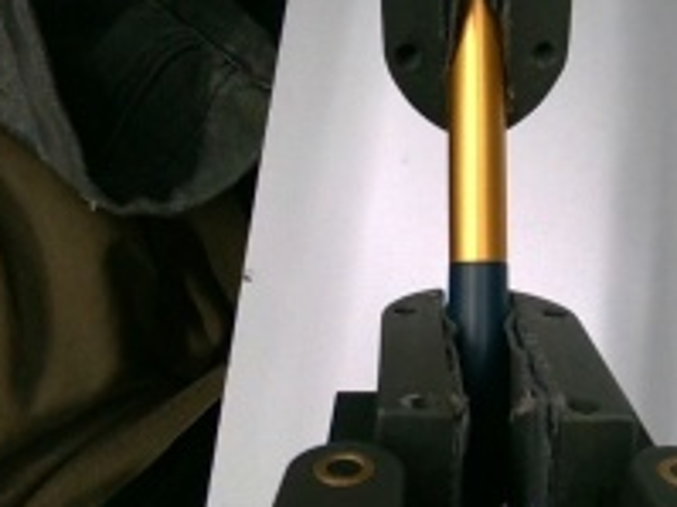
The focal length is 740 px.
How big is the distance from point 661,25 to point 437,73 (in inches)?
6.60

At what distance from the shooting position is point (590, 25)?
220 millimetres

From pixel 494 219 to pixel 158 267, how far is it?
0.27m

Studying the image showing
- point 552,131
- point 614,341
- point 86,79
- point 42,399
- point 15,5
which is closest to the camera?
point 614,341

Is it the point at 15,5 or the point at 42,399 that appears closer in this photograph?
the point at 15,5

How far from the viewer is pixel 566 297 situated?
0.639 feet

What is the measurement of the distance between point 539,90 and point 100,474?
29.2 centimetres

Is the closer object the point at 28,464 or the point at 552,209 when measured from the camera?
the point at 552,209

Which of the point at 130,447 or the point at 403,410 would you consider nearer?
the point at 403,410

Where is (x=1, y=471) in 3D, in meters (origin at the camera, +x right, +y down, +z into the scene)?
(-0.136, 0.089, 0.307)

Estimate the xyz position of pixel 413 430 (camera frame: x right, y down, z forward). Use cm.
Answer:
(0.7, 1.7, 6.9)

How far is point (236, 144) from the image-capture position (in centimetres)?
30.3

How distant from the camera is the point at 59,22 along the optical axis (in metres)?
0.35

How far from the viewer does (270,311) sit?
0.697ft

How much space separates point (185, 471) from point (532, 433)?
0.923 ft

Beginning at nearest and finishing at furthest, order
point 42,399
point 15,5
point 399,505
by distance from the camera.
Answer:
point 399,505 < point 15,5 < point 42,399

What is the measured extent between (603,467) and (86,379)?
0.28 meters

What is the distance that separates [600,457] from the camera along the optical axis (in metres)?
0.07

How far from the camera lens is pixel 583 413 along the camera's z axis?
6.6cm

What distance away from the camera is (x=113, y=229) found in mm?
322

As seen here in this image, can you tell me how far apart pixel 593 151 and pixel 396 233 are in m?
0.06

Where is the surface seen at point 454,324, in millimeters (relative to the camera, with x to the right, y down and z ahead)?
(14, 9, 88)

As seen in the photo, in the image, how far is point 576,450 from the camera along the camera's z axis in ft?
0.21
